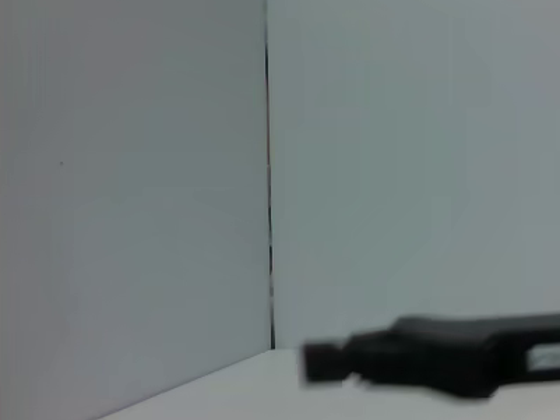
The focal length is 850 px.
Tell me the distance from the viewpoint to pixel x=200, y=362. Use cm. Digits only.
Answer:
82.9
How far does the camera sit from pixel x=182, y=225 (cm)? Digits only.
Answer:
79.8
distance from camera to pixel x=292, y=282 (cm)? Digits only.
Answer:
95.3
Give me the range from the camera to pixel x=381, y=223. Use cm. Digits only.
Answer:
89.3
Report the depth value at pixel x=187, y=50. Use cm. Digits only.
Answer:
79.8
